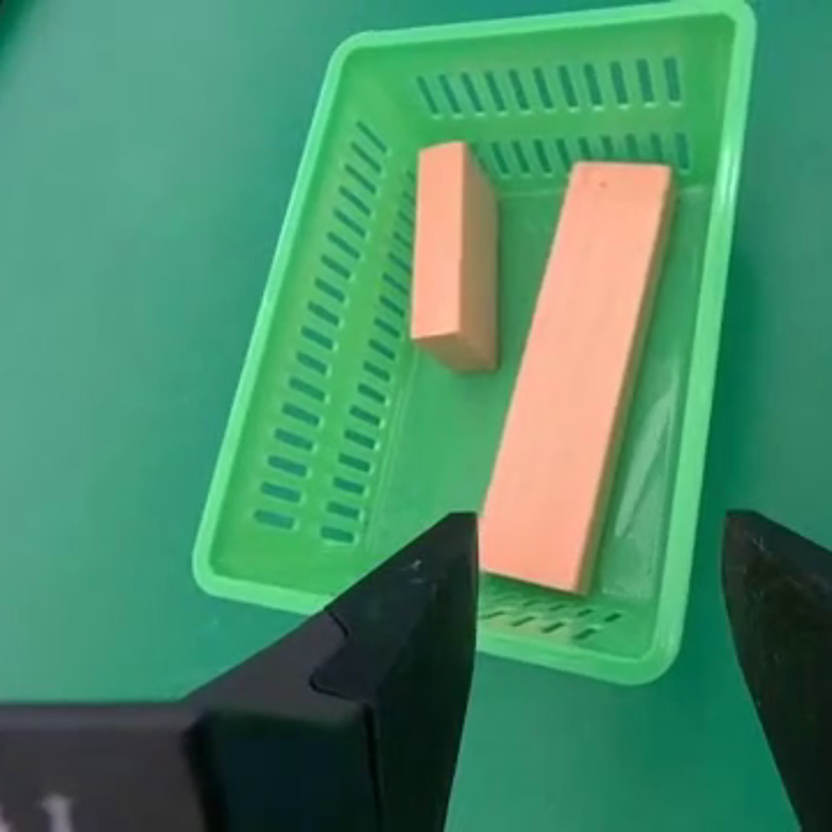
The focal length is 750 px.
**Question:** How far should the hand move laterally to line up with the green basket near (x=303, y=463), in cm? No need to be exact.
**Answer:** Left by 7 centimeters

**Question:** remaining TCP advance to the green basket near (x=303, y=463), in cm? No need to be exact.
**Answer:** Around 9 centimeters

